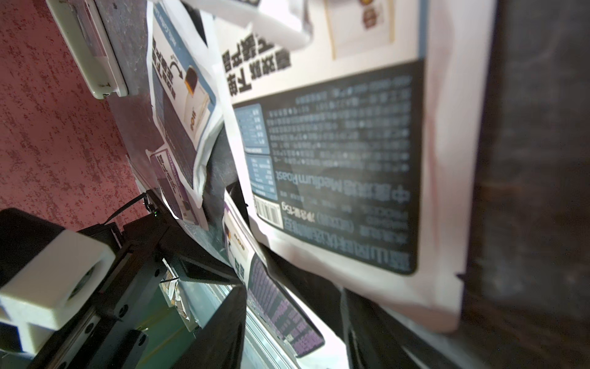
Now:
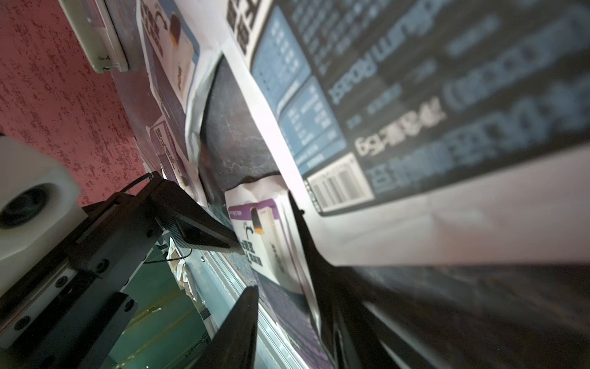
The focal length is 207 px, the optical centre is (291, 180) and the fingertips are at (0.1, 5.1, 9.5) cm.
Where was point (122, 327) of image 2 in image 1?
[137, 359]
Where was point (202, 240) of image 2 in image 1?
[204, 276]
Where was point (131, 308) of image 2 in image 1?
[144, 342]
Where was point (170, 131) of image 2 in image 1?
[173, 159]
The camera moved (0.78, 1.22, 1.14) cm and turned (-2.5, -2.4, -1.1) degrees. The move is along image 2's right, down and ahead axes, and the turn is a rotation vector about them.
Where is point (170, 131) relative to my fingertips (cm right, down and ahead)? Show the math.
Same point in image 1: (173, 159)
Lens distortion: small
Corrected for the turn = (173, 159) rotated by (2.5, 2.4, 1.1) degrees = (184, 148)
Parallax in y = 148 − 131 = 17 px
Pixels from centre = 148 − 180 = -32 px
Depth = (focal length × move down − pixels from centre × move ahead) / parallax = (207 × 1.22 − (-32) × 1.14) / 17 = (252.54 − (-36.48)) / 17 = 289.02 / 17 = 17.0 cm
Right of the camera ≈ -9.9 cm
Down from the camera ≈ -3.8 cm
Offset = (right, down, depth) − fingertips = (-9.9, -3.8, 17.0) − (0.1, 5.1, 9.5) = (-10.0, -8.9, 7.5) cm
Would closing now pinch that exact spot? no
